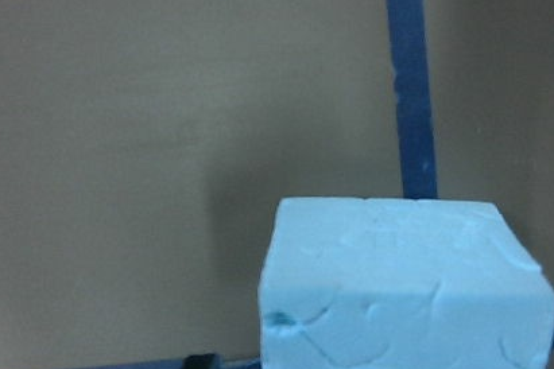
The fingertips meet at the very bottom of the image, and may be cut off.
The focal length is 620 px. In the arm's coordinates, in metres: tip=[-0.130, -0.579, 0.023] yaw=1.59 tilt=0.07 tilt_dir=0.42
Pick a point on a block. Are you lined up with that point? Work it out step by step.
Block: at (405, 334)
Going straight down, the gripper lands at: (406, 365)
Error right in the picture ≈ -0.003 m
Error up in the picture ≈ 0.026 m
Picture right, in the arm's axes = (cos(yaw), sin(yaw)) = (cos(1.59), sin(1.59)) = (-0.019, 1.000)
Picture up, in the arm's axes = (-sin(yaw), cos(yaw)) = (-1.000, -0.019)
Move = error right * picture right + error up * picture up = -0.003 * (-0.019, 1.000) + 0.026 * (-1.000, -0.019) = (-0.026, -0.003) m
Target = tip + move = (-0.130, -0.579) + (-0.026, -0.003) = (-0.156, -0.582) m
Length of the move = sqrt((-0.026)^2 + (-0.003)^2) = 0.026 m
Lined up (within 0.02 m)? 0.026 >= 0.02, so no
